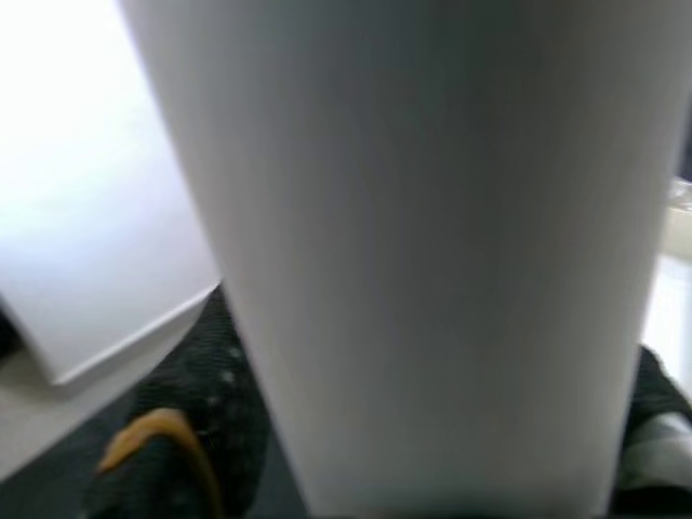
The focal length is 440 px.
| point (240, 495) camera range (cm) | 7 |
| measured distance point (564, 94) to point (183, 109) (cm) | 4 |
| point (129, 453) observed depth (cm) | 6 |
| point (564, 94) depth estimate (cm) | 4 |
